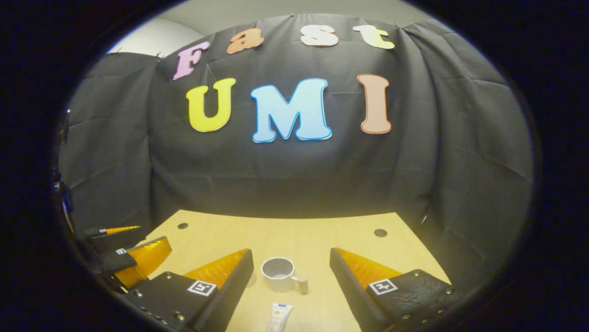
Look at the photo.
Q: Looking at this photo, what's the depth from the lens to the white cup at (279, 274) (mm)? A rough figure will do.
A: 340 mm
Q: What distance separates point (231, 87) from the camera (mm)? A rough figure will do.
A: 652 mm
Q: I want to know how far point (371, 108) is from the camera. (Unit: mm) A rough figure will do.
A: 620 mm
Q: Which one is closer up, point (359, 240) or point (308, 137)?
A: point (359, 240)
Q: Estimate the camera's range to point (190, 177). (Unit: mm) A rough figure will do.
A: 761 mm
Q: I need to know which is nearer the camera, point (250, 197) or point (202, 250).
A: point (202, 250)
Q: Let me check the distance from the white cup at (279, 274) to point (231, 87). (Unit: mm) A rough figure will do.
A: 864 mm
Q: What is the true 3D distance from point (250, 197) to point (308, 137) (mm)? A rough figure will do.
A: 426 mm
